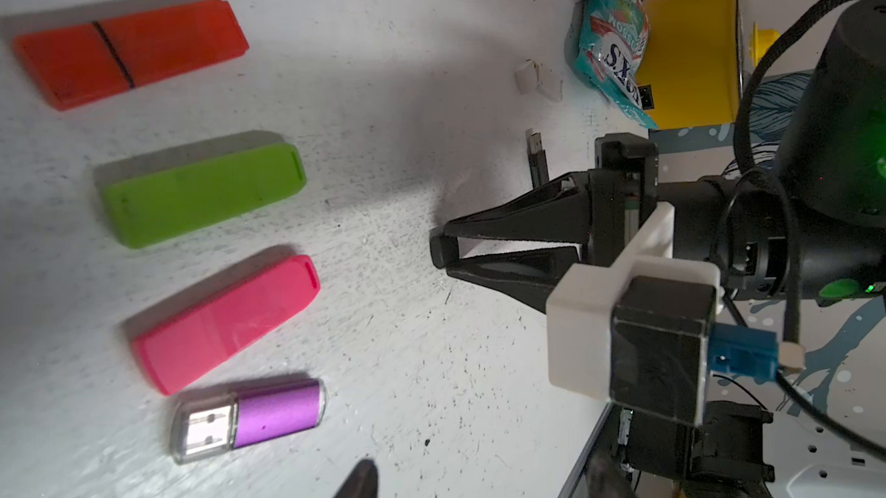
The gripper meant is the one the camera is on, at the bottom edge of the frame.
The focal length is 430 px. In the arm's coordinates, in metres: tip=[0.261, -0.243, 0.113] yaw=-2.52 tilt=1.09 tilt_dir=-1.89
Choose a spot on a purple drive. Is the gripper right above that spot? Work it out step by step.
Purple drive: at (267, 412)
Going straight down, the gripper lands at: (254, 406)
Error right in the image: about 0.004 m
Error up in the image: about -0.003 m
Image right, in the arm's axes = (cos(yaw), sin(yaw)) = (cos(-2.52), sin(-2.52)) = (-0.813, -0.582)
Image up, in the arm's axes = (-sin(yaw), cos(yaw)) = (0.582, -0.813)
Move = error right * image right + error up * image up = 0.004 * (-0.813, -0.582) + (-0.003) * (0.582, -0.813) = (-0.005, 0.000) m
Goal = tip + move = (0.261, -0.243) + (-0.005, 0.000) = (0.256, -0.243) m
Length of the move = sqrt((-0.005)^2 + 0.000^2) = 0.005 m
Lined up (within 0.02 m)? 0.005 < 0.02, so yes
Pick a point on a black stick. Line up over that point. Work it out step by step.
Black stick: at (537, 158)
Going straight down, the gripper lands at: (254, 406)
Error right in the image: about 0.208 m
Error up in the image: about 0.119 m
Image right, in the arm's axes = (cos(yaw), sin(yaw)) = (cos(-2.52), sin(-2.52)) = (-0.813, -0.582)
Image up, in the arm's axes = (-sin(yaw), cos(yaw)) = (0.582, -0.813)
Move = error right * image right + error up * image up = 0.208 * (-0.813, -0.582) + 0.119 * (0.582, -0.813) = (-0.100, -0.218) m
Goal = tip + move = (0.261, -0.243) + (-0.100, -0.218) = (0.161, -0.461) m
Length of the move = sqrt((-0.100)^2 + (-0.218)^2) = 0.240 m
Lined up already (within 0.02 m)? 0.240 >= 0.02, so no
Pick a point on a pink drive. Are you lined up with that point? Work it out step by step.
Pink drive: at (228, 320)
Going straight down, the gripper lands at: (254, 406)
Error right in the image: about -0.010 m
Error up in the image: about 0.028 m
Image right, in the arm's axes = (cos(yaw), sin(yaw)) = (cos(-2.52), sin(-2.52)) = (-0.813, -0.582)
Image up, in the arm's axes = (-sin(yaw), cos(yaw)) = (0.582, -0.813)
Move = error right * image right + error up * image up = -0.010 * (-0.813, -0.582) + 0.028 * (0.582, -0.813) = (0.024, -0.017) m
Goal = tip + move = (0.261, -0.243) + (0.024, -0.017) = (0.285, -0.260) m
Length of the move = sqrt(0.024^2 + (-0.017)^2) = 0.029 m
Lined up (within 0.02 m)? 0.029 >= 0.02, so no
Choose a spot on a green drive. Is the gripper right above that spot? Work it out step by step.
Green drive: at (202, 192)
Going straight down, the gripper lands at: (254, 406)
Error right in the image: about -0.020 m
Error up in the image: about 0.065 m
Image right, in the arm's axes = (cos(yaw), sin(yaw)) = (cos(-2.52), sin(-2.52)) = (-0.813, -0.582)
Image up, in the arm's axes = (-sin(yaw), cos(yaw)) = (0.582, -0.813)
Move = error right * image right + error up * image up = -0.020 * (-0.813, -0.582) + 0.065 * (0.582, -0.813) = (0.054, -0.041) m
Goal = tip + move = (0.261, -0.243) + (0.054, -0.041) = (0.315, -0.284) m
Length of the move = sqrt(0.054^2 + (-0.041)^2) = 0.068 m
Lined up (within 0.02 m)? 0.068 >= 0.02, so no
